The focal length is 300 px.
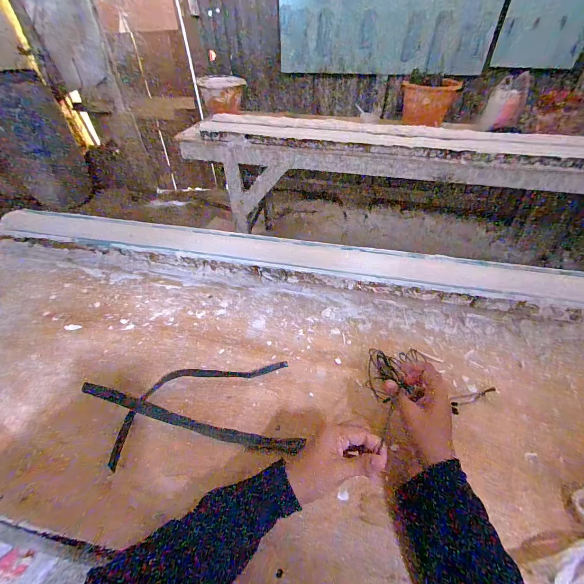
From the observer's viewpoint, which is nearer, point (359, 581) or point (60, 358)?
point (359, 581)

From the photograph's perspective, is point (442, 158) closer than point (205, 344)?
No

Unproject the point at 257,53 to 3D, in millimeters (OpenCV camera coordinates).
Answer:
(-244, -1674, 2136)

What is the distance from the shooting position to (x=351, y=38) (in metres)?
1.964

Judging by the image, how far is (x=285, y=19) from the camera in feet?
6.417

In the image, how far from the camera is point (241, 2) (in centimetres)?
197.1

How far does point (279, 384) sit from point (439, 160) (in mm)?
1239

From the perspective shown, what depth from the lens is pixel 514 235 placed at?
2.431 feet

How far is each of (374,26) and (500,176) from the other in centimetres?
139.2

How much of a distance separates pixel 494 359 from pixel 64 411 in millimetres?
704

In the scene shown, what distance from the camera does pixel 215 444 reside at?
428mm

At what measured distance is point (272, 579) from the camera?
32.4 cm

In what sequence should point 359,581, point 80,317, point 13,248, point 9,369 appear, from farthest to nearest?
point 13,248
point 80,317
point 9,369
point 359,581

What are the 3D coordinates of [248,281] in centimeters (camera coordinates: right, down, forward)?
(-10.0, -2.3, 69.1)

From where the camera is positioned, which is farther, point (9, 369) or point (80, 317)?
point (80, 317)

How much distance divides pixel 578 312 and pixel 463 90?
1.372m

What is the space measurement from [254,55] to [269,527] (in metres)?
2.648

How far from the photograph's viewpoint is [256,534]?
345 mm

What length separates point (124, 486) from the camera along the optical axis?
39.6 centimetres

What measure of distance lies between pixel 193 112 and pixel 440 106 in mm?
1903

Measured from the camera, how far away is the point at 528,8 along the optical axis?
1659 mm

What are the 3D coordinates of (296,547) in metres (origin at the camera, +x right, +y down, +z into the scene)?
(0.006, 0.289, 0.344)

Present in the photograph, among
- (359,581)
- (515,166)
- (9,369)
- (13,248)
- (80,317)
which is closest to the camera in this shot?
(359,581)
